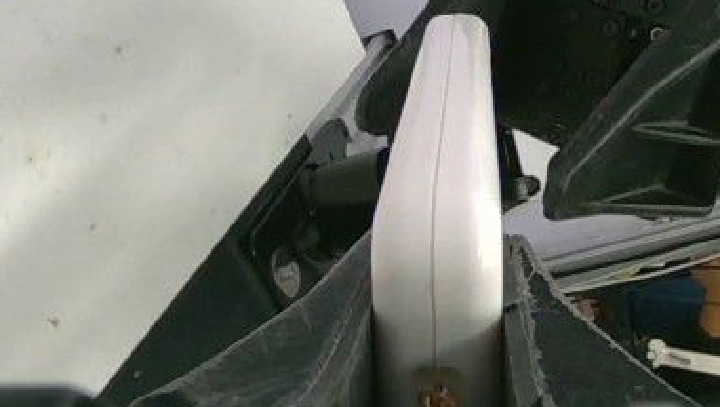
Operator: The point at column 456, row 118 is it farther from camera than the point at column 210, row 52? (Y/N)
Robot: N
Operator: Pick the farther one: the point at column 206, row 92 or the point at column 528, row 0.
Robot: the point at column 206, row 92
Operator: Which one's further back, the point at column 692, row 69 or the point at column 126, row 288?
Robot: the point at column 126, row 288
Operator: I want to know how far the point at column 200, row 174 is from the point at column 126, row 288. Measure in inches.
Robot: 3.8 inches
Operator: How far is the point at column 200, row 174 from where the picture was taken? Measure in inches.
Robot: 19.1 inches
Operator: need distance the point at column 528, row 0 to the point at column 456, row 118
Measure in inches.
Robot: 6.6 inches
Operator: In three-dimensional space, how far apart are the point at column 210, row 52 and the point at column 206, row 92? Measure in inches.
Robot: 1.2 inches
